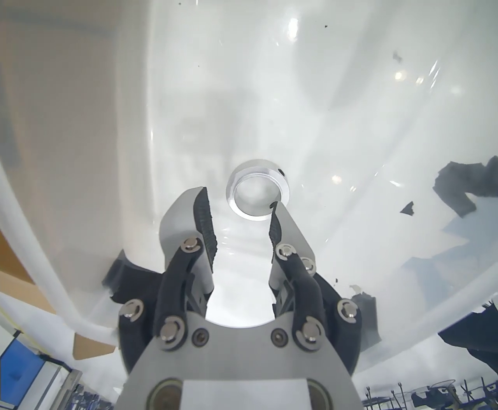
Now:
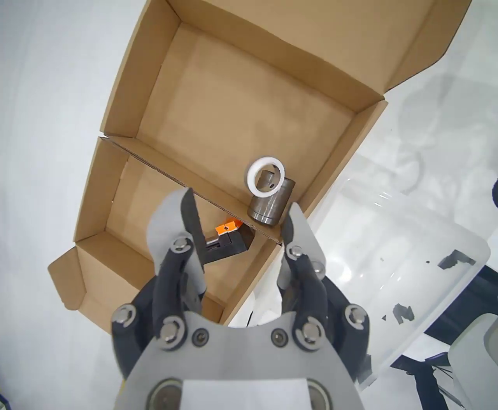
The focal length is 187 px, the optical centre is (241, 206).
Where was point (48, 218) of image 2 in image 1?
out of view
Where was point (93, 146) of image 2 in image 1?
out of view
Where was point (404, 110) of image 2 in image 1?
out of view
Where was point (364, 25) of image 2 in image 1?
out of view
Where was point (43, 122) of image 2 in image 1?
out of view
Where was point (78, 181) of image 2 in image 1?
out of view
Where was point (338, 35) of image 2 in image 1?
out of view
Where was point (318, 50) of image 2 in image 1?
out of view
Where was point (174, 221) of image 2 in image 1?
moved
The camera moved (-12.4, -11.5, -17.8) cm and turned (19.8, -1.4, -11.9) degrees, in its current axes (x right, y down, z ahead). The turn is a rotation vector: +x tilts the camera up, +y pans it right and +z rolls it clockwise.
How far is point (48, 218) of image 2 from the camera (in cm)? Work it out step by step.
Same point in image 1: out of view, so can't triangulate
Depth by eye ≈ 44.0 cm
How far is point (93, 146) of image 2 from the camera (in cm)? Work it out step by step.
Same point in image 1: out of view, so can't triangulate
Depth by eye ≈ 36.4 cm
